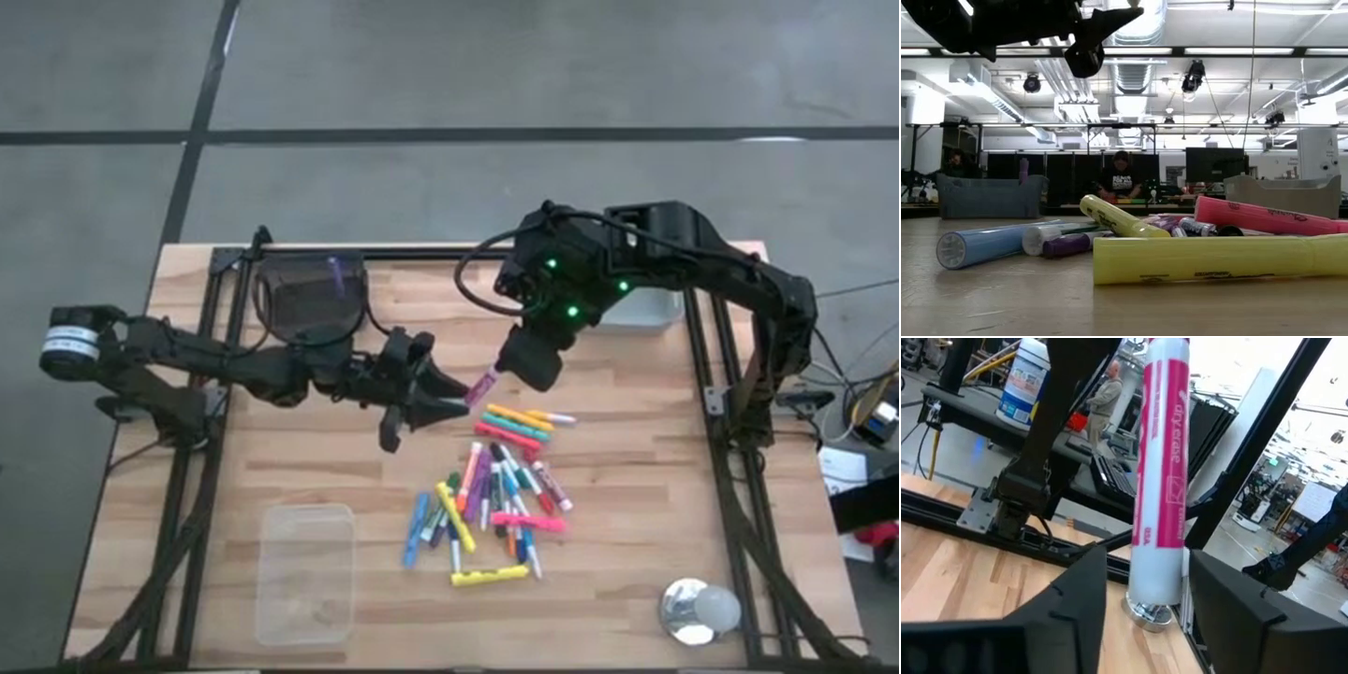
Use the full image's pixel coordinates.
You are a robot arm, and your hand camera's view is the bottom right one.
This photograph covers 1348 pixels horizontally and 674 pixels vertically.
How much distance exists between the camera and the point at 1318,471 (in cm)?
437.6

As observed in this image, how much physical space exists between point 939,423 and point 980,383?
241mm

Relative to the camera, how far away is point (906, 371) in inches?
164.02

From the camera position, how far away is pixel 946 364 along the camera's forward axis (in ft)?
2.546

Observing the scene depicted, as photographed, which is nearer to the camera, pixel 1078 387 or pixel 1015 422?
pixel 1078 387

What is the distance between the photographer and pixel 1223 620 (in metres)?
0.078

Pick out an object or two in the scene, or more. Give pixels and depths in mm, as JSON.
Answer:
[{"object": "pink-and-white dry-erase marker", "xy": [1160, 478], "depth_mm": 110}]

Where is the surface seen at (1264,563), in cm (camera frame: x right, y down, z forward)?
(34.1, 14.0, 72.9)

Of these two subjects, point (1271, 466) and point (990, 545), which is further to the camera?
point (1271, 466)

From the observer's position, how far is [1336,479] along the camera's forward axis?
4.230 meters

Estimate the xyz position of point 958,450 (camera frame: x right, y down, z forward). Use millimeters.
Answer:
(-1641, -546, 2961)

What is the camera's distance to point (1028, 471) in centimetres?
47.4

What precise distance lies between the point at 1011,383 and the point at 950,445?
2.658 meters

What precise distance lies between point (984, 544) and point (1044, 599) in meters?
0.517

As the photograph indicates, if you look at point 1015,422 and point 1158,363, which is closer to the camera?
point 1158,363

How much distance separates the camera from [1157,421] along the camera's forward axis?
112 millimetres

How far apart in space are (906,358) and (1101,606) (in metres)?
5.310

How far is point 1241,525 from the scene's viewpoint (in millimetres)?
5172
